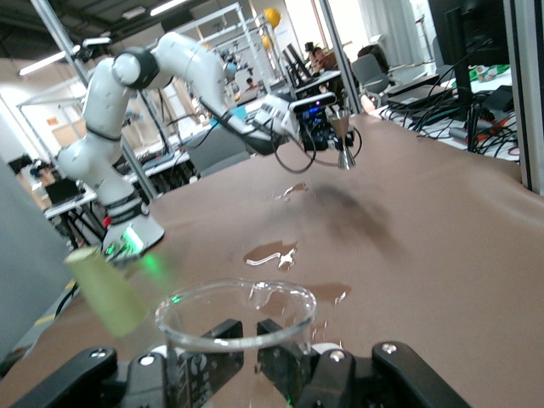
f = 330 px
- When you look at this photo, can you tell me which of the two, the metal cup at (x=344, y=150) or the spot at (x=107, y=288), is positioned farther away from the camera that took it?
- The metal cup is farther.
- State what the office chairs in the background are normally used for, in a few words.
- Sitting on
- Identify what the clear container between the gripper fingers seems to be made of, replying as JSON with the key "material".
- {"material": "clear glass or plastic"}
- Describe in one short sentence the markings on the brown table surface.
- The brown surface has several shiny wet patches on it.
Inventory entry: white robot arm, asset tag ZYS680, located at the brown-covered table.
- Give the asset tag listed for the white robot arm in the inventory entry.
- ZYS680
